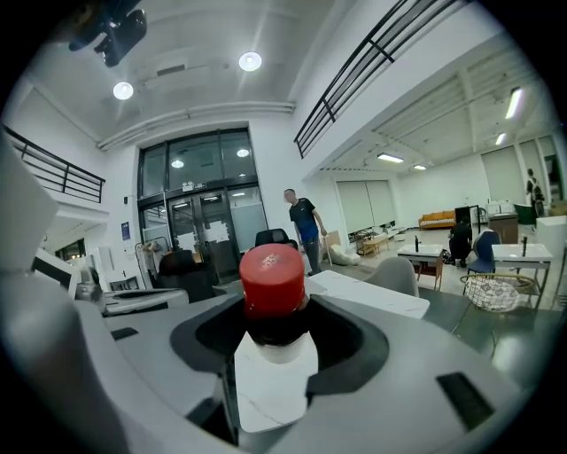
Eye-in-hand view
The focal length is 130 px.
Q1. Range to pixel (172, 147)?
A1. 2.9 m or so.

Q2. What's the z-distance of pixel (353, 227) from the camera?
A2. That's 4.2 m.

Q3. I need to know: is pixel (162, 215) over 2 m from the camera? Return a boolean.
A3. True

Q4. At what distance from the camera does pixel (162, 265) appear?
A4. The depth is 0.8 m.

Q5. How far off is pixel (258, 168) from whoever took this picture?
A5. About 3.2 m from the camera.

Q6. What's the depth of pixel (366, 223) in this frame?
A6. Around 4.4 m.

